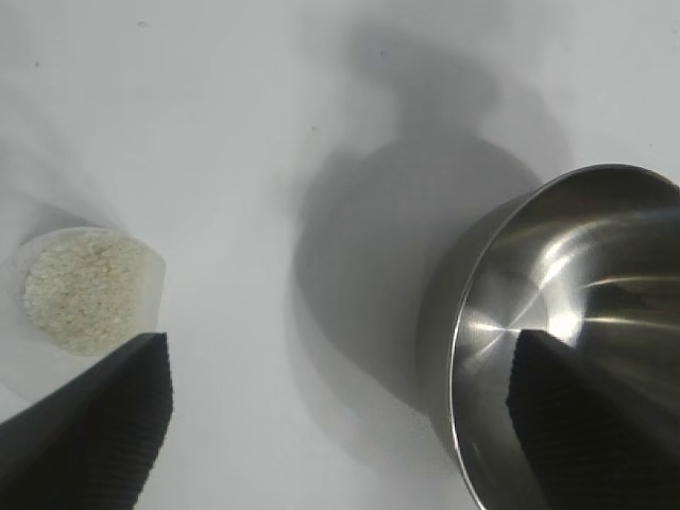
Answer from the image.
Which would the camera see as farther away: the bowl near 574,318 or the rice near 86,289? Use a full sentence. In this photo, of the bowl near 574,318 and the rice near 86,289, the more distant one is the bowl.
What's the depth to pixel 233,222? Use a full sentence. The z-distance from the camera to pixel 233,222 is 0.312 m.
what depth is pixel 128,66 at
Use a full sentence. The range from the camera to pixel 128,66 is 0.289 m.
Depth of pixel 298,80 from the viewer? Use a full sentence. The estimated depth of pixel 298,80 from the camera is 0.324 m.
